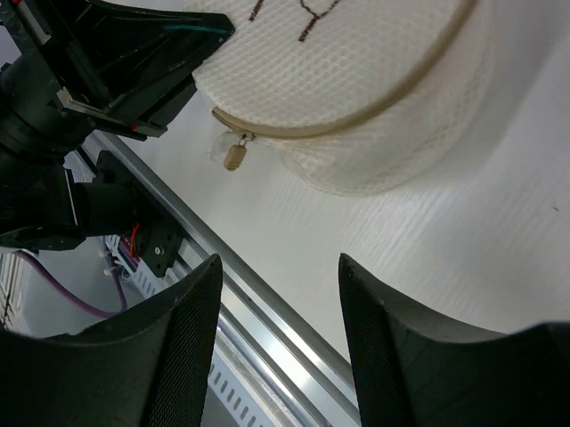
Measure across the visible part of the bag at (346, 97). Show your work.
Physical size ≈ 15.5 cm
Edge pixels: (209, 97), (483, 97)
Size in the image = 483 − 209 = 274 px
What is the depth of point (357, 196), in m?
0.25
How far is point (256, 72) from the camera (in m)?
0.18
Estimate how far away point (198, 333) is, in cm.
10.8
